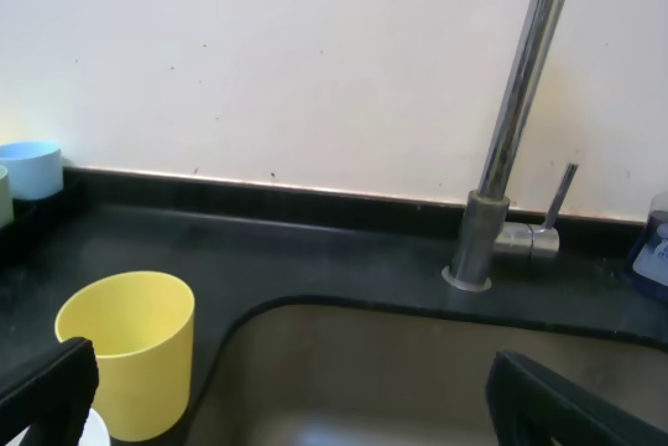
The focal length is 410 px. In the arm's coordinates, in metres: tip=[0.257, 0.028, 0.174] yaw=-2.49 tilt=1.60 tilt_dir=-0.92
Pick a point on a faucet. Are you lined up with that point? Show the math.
Faucet: at (509, 162)
Spot straight below the gripper: below the image
Offset right in the image ≈ 0.183 m
Offset up in the image ≈ 0.276 m
Image right, in the arm's axes = (cos(yaw), sin(yaw)) = (cos(-2.49), sin(-2.49)) = (-0.795, -0.606)
Image up, in the arm's axes = (-sin(yaw), cos(yaw)) = (0.606, -0.795)
Move = offset right · image right + offset up · image up = 0.183 · (-0.795, -0.606) + 0.276 · (0.606, -0.795) = (0.022, -0.330) m
New position = tip + move = (0.257, 0.028) + (0.022, -0.330) = (0.279, -0.302) m
Distance to move = √(0.022² + (-0.330)²) = 0.331 m
Lined up (within 0.02 m)? 0.331 ≥ 0.02, so no
